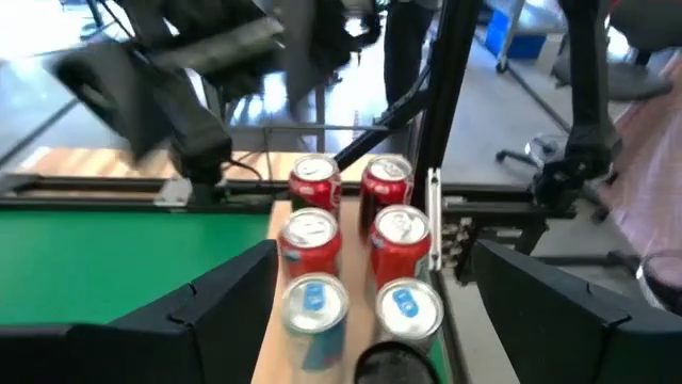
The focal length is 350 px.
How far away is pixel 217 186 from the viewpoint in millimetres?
582

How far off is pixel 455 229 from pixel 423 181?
128 millimetres

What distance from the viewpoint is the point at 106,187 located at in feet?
1.989

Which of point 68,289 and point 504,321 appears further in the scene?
point 68,289

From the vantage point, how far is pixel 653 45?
1.701 m

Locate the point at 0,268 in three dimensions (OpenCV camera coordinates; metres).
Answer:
(-0.489, 0.102, 0.487)

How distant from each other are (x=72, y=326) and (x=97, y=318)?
0.512 metres

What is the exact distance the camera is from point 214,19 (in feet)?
0.673

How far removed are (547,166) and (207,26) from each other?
1.833ft

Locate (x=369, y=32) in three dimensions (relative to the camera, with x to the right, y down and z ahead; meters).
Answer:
(0.016, -0.102, 0.214)

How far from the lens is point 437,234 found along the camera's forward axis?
50.6 cm

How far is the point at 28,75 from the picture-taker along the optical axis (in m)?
2.841

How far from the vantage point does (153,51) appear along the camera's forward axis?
203mm

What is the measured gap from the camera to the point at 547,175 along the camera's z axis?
1.878 feet

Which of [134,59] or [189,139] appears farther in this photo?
[189,139]

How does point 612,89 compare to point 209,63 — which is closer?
point 209,63

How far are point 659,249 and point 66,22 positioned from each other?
512.2 cm

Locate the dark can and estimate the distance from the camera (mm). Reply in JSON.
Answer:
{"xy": [394, 362], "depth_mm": 220}
